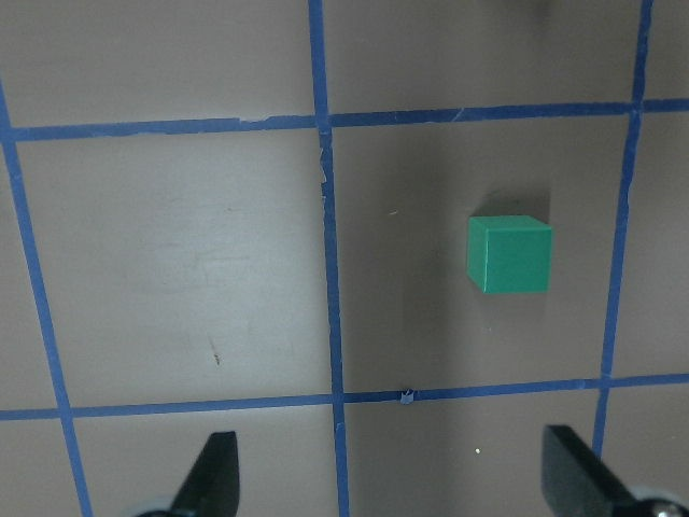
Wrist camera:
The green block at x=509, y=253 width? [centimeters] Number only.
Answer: 6.3
